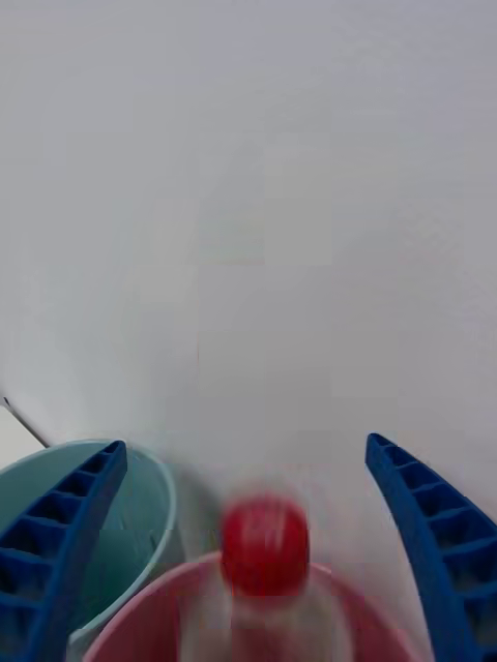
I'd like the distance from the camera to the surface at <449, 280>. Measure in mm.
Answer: 141
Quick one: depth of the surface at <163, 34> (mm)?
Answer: 187
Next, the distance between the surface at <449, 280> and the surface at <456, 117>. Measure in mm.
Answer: 52
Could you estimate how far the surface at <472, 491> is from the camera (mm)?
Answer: 166
